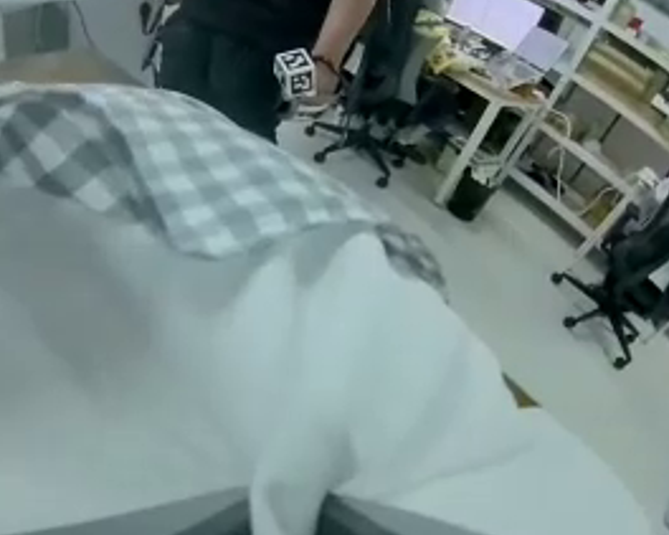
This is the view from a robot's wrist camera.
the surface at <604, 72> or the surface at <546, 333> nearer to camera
the surface at <546, 333>
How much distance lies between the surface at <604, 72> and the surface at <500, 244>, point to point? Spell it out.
one hundred fifty-eight centimetres
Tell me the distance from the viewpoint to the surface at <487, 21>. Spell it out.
two hundred thirty-four centimetres
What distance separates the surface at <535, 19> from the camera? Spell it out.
two hundred nineteen centimetres
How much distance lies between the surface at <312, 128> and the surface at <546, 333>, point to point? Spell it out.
one hundred ninety-four centimetres
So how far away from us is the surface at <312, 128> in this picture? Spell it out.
two hundred fifty-two centimetres
